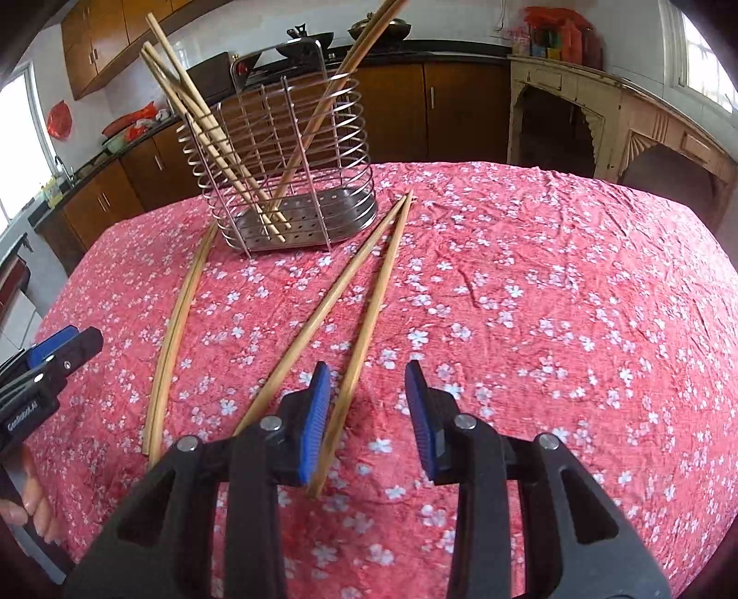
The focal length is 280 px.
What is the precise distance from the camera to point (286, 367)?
157 mm

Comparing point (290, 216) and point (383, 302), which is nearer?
point (383, 302)

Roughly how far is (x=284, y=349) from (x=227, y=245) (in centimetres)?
15.1

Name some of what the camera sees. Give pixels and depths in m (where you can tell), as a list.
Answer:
- table [554,276]: 0.180 m
- wire holder [287,184]

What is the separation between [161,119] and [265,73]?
932mm

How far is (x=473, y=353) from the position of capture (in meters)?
0.151

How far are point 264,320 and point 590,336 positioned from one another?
0.725 ft

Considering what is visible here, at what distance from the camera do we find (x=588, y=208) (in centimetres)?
23.6

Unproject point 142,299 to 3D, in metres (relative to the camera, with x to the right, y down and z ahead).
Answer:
(-0.231, -0.001, 0.224)

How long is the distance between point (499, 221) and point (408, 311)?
0.425ft

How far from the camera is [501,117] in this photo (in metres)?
1.029

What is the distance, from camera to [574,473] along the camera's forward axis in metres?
0.046

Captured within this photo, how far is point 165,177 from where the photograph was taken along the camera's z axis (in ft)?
4.270

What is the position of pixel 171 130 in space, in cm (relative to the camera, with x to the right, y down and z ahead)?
(-108.1, -94.1, 106.7)

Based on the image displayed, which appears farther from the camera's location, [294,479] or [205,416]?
[205,416]

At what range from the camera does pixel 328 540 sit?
9.5cm

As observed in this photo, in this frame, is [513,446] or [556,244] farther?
[556,244]

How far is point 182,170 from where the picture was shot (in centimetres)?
128.2
